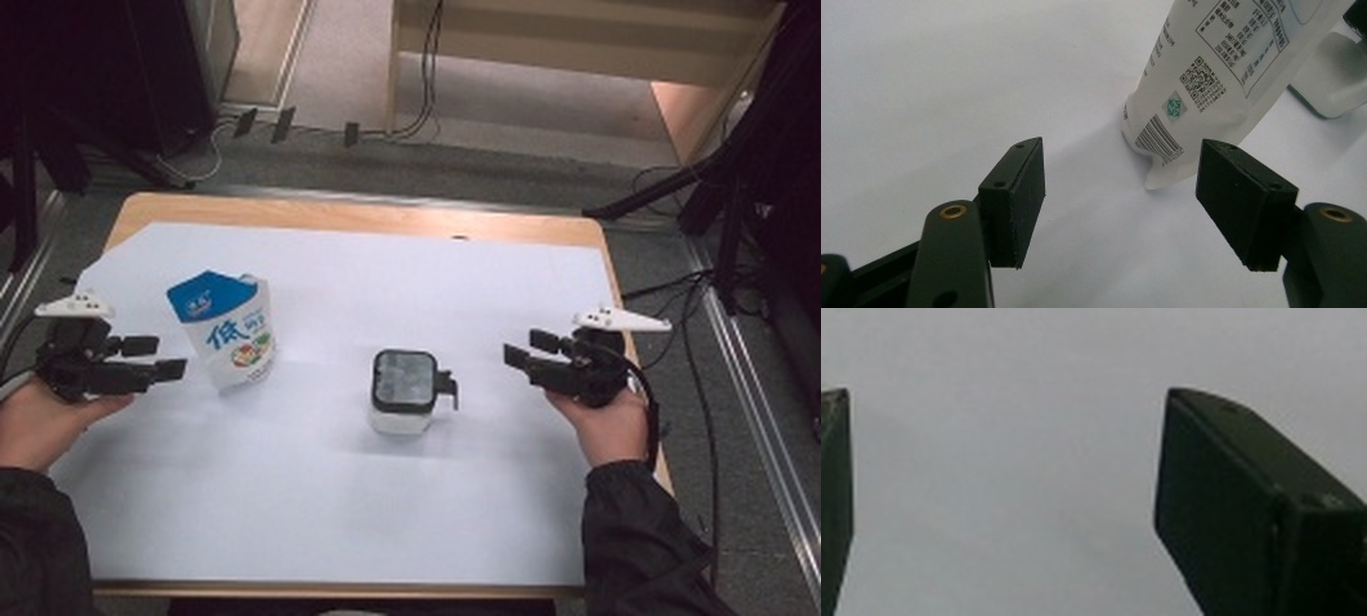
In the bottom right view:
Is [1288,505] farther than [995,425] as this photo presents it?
No

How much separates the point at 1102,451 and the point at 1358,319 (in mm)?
94

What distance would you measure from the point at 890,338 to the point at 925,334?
1.4cm

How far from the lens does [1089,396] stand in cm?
22.7

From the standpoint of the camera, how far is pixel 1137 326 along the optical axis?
24.4cm

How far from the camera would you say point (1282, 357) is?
23.1 cm

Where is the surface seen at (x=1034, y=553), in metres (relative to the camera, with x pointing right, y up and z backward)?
(-0.017, -0.025, -0.196)

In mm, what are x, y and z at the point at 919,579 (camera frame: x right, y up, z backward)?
(-49, -33, -193)

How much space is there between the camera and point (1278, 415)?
0.218 metres

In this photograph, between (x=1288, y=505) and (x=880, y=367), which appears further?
(x=880, y=367)

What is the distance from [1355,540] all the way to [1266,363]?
0.518ft

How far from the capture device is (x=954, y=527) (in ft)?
0.663

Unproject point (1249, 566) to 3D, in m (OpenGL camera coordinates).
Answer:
(0.017, -0.011, -0.084)

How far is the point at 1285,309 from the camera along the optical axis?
242mm

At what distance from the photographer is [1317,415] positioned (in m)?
0.217

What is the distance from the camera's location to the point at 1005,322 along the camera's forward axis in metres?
0.249

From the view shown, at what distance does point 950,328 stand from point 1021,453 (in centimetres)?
6.5

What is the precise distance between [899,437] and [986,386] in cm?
3.4

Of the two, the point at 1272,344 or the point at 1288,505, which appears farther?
the point at 1272,344

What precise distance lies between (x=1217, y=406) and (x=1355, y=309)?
16.0 cm

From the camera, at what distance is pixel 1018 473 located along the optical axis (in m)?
0.211
